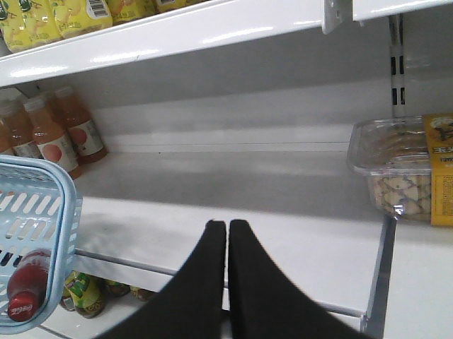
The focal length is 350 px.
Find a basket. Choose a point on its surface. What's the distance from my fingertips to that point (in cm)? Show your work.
Where the fingertips would meet: at (226, 246), depth: about 12.0 cm
Basket: at (39, 201), depth: about 53.6 cm
Ahead = object depth - fingertip depth = 53.6 - 12.0 = 41.6 cm
Right of the fingertips: about -28.3 cm
Down from the fingertips: about 3.5 cm
Total distance = sqrt(ahead^2 + right^2 + down^2) = sqrt(41.6^2 + (-28.3)^2 + 3.5^2) = 50.4 cm
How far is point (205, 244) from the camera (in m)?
0.097
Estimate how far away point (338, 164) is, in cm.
61.1
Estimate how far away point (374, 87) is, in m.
0.570
